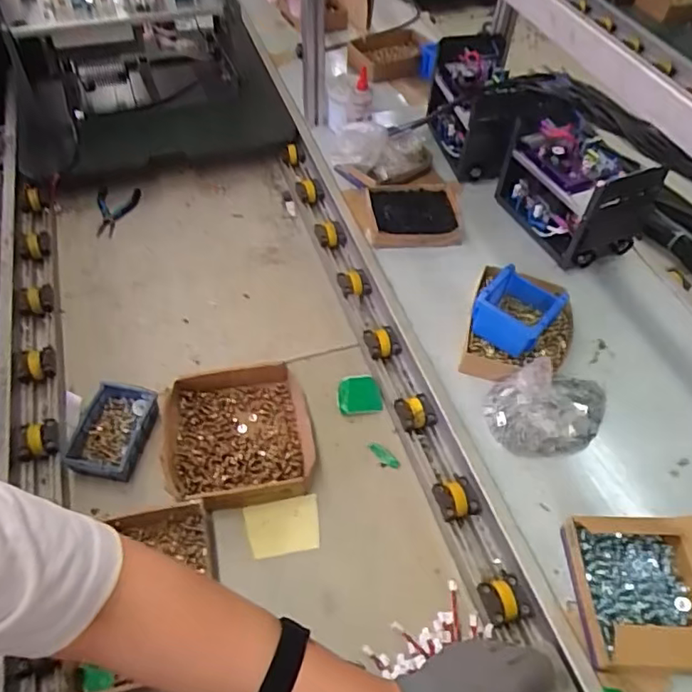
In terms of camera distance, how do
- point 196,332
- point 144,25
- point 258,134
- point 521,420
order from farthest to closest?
1. point 258,134
2. point 144,25
3. point 196,332
4. point 521,420

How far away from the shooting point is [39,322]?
3.299ft

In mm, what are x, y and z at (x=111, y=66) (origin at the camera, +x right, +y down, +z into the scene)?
(-501, -596, 1214)

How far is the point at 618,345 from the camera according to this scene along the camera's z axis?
96.1 cm

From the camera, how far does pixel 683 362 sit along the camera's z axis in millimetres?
959

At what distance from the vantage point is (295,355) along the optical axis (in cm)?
101.1

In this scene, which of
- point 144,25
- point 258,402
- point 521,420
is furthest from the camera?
point 144,25

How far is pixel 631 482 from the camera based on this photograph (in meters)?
0.804

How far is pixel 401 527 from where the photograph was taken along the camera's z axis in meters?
0.821

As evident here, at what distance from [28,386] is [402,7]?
141.2 cm

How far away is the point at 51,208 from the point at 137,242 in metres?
0.194

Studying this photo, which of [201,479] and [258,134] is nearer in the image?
[201,479]

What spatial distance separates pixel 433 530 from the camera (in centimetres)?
81.4

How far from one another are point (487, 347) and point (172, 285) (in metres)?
0.594

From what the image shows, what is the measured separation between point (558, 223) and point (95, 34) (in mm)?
988

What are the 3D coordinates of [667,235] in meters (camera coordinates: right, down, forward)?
(0.684, -0.236, 1.210)

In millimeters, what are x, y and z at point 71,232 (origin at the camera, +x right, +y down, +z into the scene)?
(-551, -228, 1143)

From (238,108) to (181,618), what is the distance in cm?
119.3

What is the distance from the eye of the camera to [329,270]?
1.110 m

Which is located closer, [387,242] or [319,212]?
[387,242]

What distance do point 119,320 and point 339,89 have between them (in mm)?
650

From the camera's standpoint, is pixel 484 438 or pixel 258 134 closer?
pixel 484 438

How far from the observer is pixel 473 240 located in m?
1.076
